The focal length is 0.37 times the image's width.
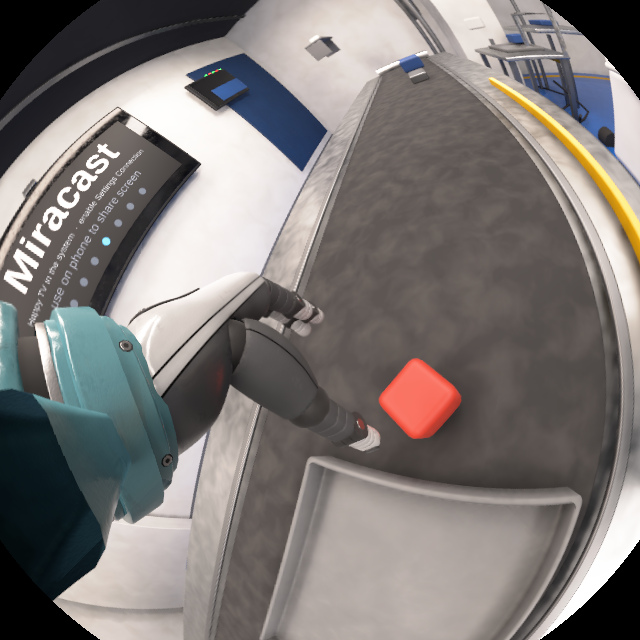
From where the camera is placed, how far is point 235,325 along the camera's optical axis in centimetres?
8.4

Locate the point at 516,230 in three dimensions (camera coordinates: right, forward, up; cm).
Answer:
(26.7, 22.2, 12.1)

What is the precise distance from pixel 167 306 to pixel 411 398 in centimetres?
19.4

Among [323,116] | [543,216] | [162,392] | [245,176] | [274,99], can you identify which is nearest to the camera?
[162,392]

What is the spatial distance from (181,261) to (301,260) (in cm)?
188.1

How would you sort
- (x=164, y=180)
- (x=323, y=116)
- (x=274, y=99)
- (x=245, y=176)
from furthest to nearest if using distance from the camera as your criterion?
(x=323, y=116), (x=274, y=99), (x=245, y=176), (x=164, y=180)

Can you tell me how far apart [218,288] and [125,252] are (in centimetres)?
205.6

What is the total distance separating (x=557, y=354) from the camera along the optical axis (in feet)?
0.486

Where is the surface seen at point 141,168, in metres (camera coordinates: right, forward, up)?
(-1.613, 1.357, 1.369)

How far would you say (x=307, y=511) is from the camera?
0.228m

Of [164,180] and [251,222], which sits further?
[251,222]

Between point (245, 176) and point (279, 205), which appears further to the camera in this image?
point (279, 205)

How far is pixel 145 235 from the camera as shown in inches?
59.24

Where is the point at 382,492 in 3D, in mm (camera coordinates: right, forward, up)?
(69, 203, -190)

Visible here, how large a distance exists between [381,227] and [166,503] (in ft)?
9.165

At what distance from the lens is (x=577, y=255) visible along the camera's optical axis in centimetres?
15.1

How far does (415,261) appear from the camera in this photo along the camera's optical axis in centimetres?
31.9

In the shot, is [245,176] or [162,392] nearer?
[162,392]

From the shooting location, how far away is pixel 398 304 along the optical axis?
31.0 centimetres

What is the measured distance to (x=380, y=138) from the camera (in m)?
0.577

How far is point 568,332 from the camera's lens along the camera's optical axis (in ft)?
0.475

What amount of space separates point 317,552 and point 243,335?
323 millimetres

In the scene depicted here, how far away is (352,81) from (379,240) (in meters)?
4.561
